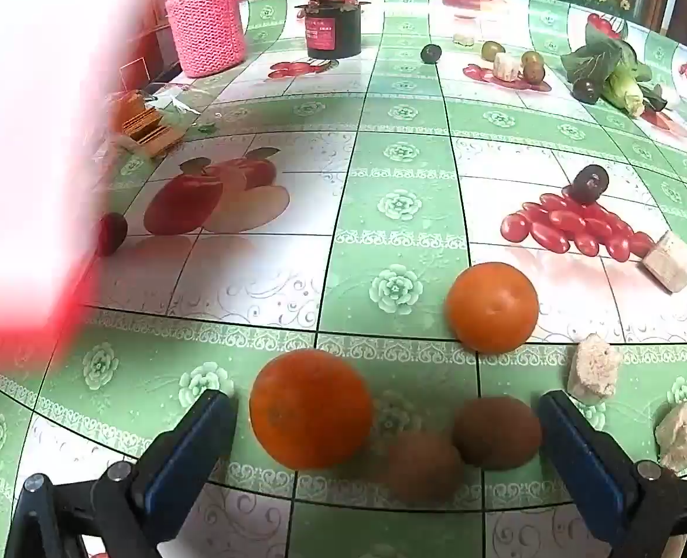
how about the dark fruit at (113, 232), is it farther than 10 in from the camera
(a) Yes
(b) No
(b) No
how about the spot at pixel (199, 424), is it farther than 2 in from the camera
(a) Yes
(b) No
(a) Yes
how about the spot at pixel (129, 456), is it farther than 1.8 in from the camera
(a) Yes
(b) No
(a) Yes
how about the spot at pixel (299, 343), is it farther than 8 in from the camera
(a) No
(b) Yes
(a) No
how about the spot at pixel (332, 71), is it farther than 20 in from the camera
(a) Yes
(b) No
(b) No
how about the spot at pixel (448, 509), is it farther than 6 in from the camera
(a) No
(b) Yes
(a) No
